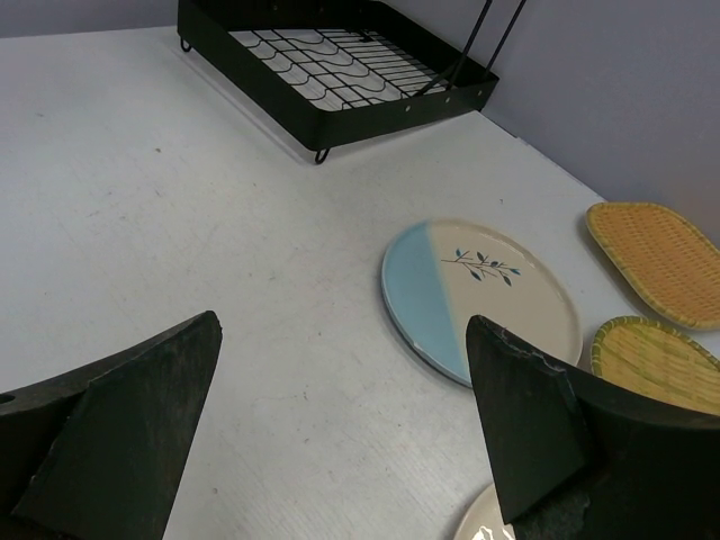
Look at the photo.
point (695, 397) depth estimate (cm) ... 42.1
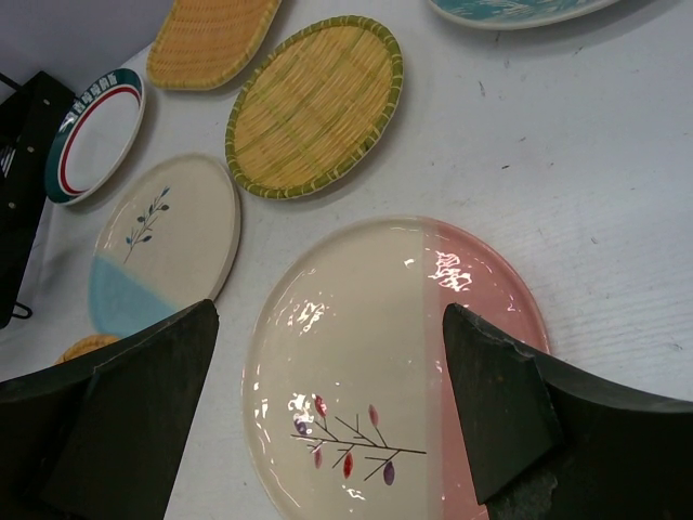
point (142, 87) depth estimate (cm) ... 52.8
